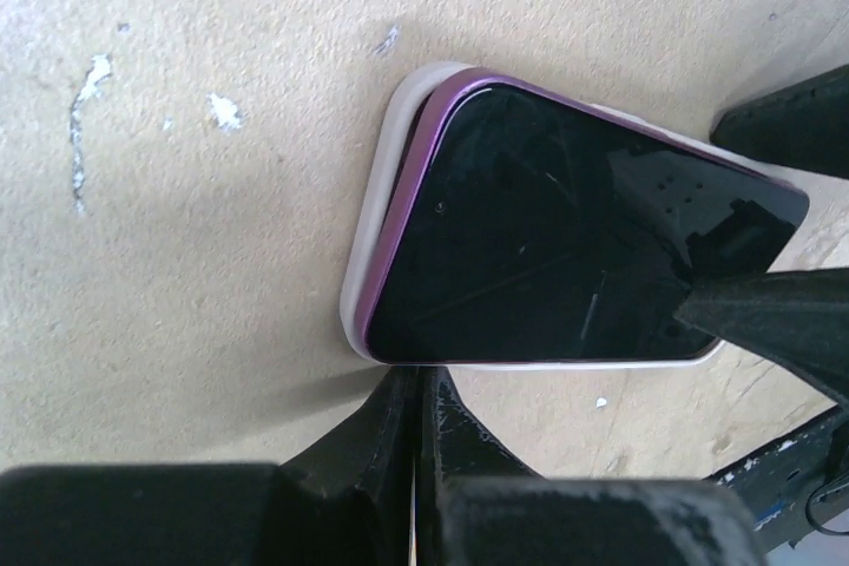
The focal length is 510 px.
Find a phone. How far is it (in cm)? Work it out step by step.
Position in the image: (559, 223)
Edge pixels: (527, 364), (614, 114)
Size in the image = √((614 − 527)² + (364 − 114)²) = 265 px
Real size ≈ 7.2 cm
Depth = focal length × real size ÷ size in the image = 510 × 7.2 ÷ 265 = 13.9 cm
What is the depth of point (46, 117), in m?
0.090
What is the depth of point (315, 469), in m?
0.073
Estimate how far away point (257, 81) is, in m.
0.101
